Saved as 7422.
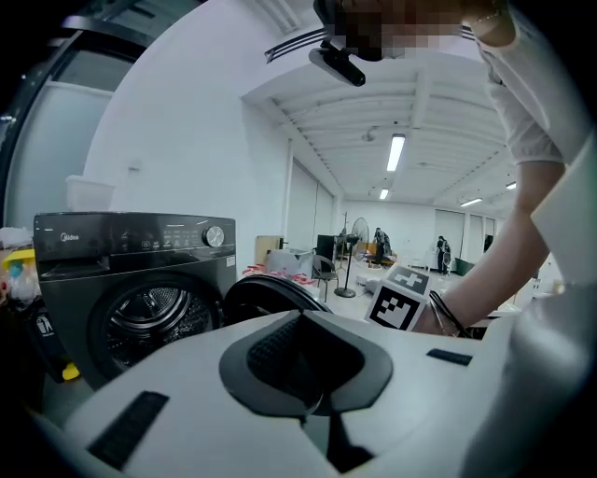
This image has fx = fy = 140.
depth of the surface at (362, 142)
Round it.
2.4 meters.
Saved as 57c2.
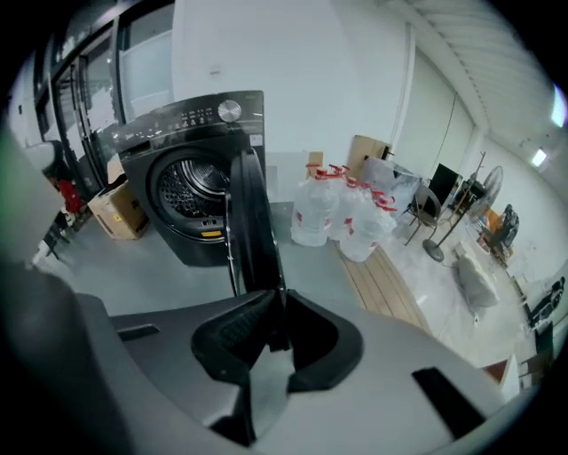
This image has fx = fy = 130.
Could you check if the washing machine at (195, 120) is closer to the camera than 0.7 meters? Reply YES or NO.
YES
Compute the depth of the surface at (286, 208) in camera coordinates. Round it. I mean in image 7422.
The depth is 2.3 meters.
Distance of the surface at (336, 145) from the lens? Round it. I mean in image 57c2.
Roughly 1.3 meters.
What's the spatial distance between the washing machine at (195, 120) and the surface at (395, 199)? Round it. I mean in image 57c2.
Somewhere around 1.7 meters.
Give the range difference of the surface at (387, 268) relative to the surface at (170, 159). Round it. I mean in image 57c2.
The surface at (387, 268) is farther by 0.6 meters.
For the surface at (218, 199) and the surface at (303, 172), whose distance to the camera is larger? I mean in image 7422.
Looks like the surface at (303, 172).
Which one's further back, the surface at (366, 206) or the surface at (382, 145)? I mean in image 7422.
The surface at (366, 206) is more distant.
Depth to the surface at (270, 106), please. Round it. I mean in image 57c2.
0.9 meters or so.
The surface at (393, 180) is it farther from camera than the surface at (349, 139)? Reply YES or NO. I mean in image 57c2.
NO
